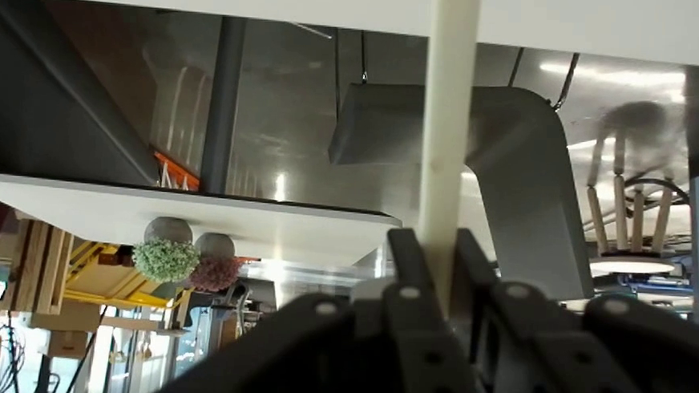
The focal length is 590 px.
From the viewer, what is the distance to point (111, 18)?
1622 millimetres

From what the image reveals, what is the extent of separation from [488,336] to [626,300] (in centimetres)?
2.9

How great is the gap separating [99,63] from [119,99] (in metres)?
0.199

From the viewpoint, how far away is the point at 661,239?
3.114 meters

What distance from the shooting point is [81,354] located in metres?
4.439

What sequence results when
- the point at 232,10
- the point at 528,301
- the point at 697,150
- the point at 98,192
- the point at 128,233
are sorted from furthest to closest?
the point at 697,150, the point at 128,233, the point at 98,192, the point at 232,10, the point at 528,301

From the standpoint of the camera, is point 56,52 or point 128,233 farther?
point 128,233

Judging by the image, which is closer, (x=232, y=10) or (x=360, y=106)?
(x=232, y=10)

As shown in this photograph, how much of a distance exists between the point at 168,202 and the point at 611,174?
268.2cm

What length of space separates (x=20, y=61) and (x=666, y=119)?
2.251 metres

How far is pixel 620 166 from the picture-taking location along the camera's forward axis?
9.674ft

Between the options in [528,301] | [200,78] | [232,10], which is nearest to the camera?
[528,301]

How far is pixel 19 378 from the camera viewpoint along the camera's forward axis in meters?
4.393

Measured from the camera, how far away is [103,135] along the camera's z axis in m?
1.516

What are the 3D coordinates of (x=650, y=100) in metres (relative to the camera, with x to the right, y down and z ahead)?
(1.096, -0.349, 2.216)

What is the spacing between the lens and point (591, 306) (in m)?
0.124

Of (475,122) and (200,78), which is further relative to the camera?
(200,78)

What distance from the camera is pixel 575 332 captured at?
10.8cm

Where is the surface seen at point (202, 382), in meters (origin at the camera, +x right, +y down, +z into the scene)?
(-0.025, 0.031, 0.097)

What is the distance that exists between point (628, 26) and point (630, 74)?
1862mm

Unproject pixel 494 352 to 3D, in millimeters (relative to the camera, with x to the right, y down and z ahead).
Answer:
(31, 34, 129)

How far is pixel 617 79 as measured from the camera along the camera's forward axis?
6.771 ft

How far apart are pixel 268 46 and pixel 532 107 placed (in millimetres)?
983
